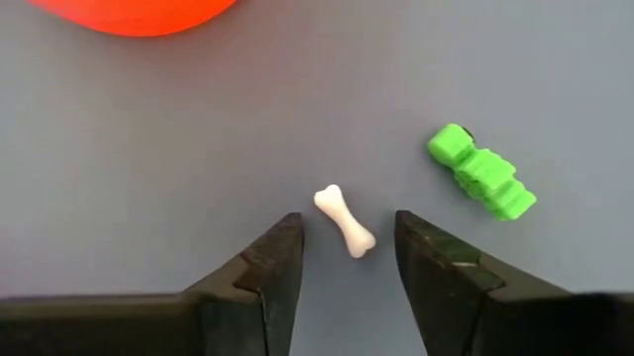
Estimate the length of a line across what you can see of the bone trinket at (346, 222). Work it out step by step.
True size ≈ 2.4 cm
Opposite edges: (324, 190), (367, 252)
Apparent size = √((367 − 324)² + (252 − 190)²) = 75 px
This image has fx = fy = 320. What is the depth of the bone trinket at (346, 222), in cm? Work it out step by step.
Distance = focal length × true size ÷ apparent size = 320 × 2.4 ÷ 75 = 10.2 cm
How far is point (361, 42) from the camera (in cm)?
11.1
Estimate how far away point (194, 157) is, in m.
0.109
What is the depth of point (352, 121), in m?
0.109
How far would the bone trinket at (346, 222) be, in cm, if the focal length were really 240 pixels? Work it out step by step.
Distance = focal length × true size ÷ apparent size = 240 × 2.4 ÷ 75 = 7.7 cm
